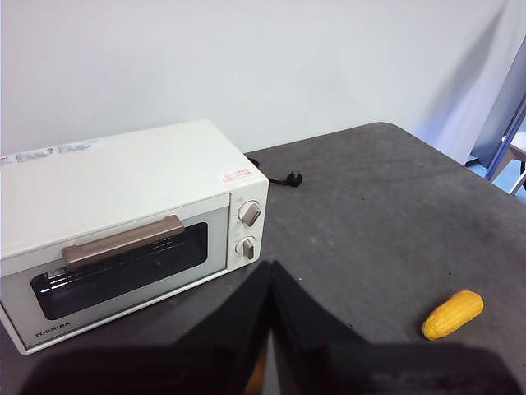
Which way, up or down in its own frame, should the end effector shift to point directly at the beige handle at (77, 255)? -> down
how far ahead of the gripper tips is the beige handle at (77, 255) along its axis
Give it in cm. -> 25.0 cm
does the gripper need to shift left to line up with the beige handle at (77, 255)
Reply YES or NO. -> YES
